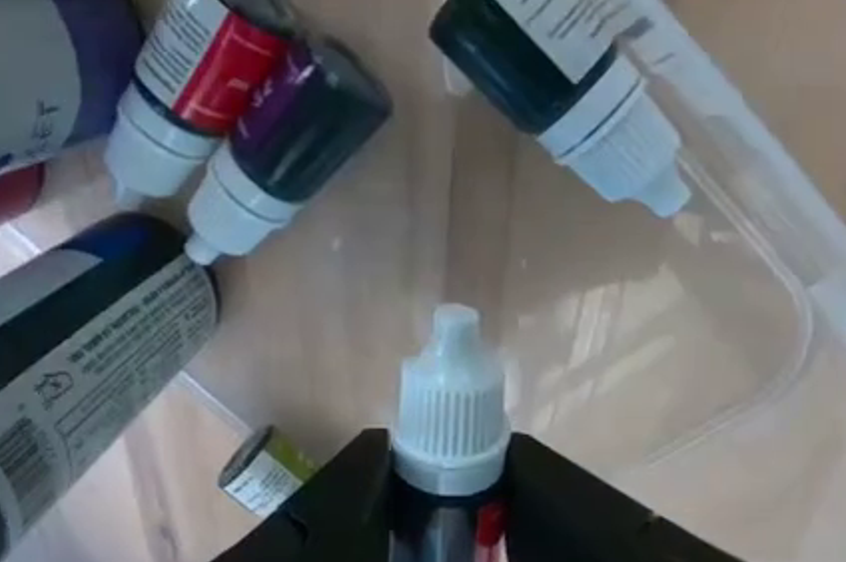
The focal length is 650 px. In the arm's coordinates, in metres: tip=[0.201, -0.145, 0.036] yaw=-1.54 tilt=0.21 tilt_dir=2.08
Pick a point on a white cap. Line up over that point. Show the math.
White cap: at (451, 435)
Where the gripper would land: (455, 465)
Gap right in the image ~ 0.000 m
Gap up in the image ~ 0.016 m
Image right, in the arm's axes = (cos(yaw), sin(yaw)) = (cos(-1.54), sin(-1.54)) = (0.031, -1.000)
Image up, in the arm's axes = (-sin(yaw), cos(yaw)) = (1.000, 0.031)
Move = gap right * image right + gap up * image up = 0.000 * (0.031, -1.000) + 0.016 * (1.000, 0.031) = (0.016, 0.000) m
New position = tip + move = (0.201, -0.145) + (0.016, 0.000) = (0.217, -0.145) m
Distance to move = sqrt(0.016**2 + 0.000**2) = 0.016 m
Lined up to begin with (within 0.02 m)? 0.016 < 0.02, so yes
